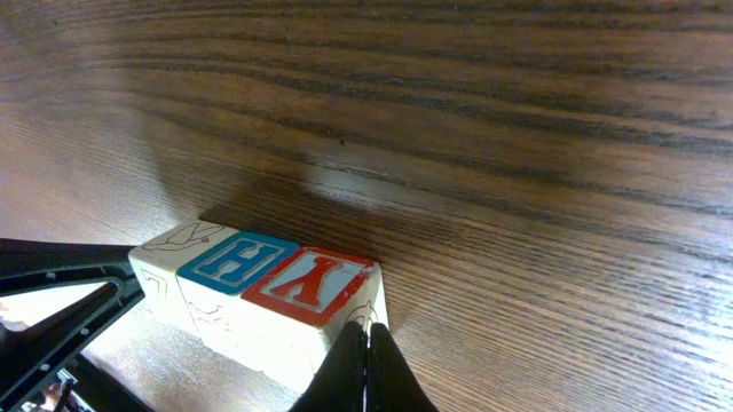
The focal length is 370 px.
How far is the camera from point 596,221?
74 mm

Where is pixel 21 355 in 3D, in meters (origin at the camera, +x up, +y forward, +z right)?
(-0.053, 0.131, -0.121)

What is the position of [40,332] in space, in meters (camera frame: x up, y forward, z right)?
(-0.047, 0.136, -0.119)

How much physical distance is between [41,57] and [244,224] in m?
0.136

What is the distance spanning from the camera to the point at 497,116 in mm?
76

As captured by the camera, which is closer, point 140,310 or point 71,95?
point 71,95

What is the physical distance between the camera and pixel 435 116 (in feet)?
0.272

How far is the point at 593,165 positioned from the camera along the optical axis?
70mm

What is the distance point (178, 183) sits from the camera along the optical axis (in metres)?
0.154

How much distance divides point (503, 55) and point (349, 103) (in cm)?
3.8

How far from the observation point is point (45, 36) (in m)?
0.164

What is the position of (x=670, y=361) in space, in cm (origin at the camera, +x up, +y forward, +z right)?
(-3.3, 7.7, 6.5)

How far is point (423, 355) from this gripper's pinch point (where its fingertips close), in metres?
0.032

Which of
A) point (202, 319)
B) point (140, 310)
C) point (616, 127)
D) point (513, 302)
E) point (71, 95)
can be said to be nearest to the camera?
point (616, 127)

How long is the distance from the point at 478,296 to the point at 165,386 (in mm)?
304

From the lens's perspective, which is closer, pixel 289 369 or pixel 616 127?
pixel 616 127

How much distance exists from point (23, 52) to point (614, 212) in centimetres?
25.5

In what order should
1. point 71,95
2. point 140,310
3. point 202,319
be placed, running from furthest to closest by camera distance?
point 140,310 > point 71,95 > point 202,319

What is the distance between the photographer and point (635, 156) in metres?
0.066

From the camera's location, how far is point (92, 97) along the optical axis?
16.4cm

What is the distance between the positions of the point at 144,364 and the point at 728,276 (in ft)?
1.191

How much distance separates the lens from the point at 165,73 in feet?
0.422

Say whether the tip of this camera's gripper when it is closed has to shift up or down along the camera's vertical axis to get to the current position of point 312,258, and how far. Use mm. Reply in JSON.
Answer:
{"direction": "up", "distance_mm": 18}

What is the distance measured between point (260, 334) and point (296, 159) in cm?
5.1

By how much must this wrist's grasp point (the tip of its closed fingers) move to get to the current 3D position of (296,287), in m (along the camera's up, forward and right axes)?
(0.012, 0.009, -0.019)

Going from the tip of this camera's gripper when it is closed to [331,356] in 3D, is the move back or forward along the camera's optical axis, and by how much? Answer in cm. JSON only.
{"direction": "back", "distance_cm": 2.2}

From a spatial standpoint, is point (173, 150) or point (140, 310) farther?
point (140, 310)
